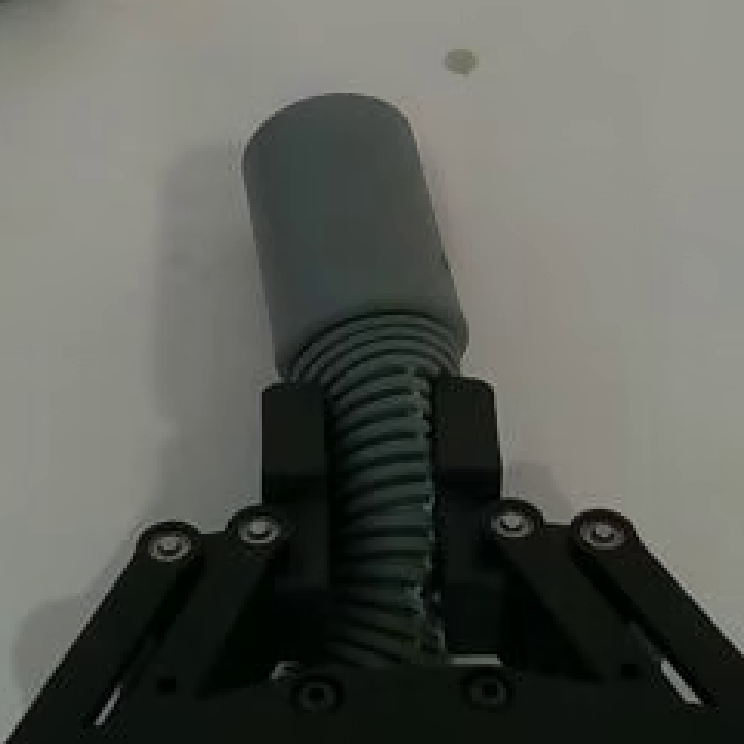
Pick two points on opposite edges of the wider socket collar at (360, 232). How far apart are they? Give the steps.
Real size ≈ 2.7 cm
Opposite edges: (259, 251), (438, 218)
Apparent size = √((438 − 259)² + (251 − 218)²) = 182 px
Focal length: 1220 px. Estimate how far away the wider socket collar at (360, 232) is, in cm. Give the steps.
Depth = focal length × real size ÷ apparent size = 1220 × 2.7 ÷ 182 = 18.1 cm
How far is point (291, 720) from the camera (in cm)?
11.0
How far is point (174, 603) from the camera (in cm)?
14.4
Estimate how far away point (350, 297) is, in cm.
16.9
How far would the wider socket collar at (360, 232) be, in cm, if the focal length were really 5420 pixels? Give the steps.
Depth = focal length × real size ÷ apparent size = 5420 × 2.7 ÷ 182 = 80.4 cm
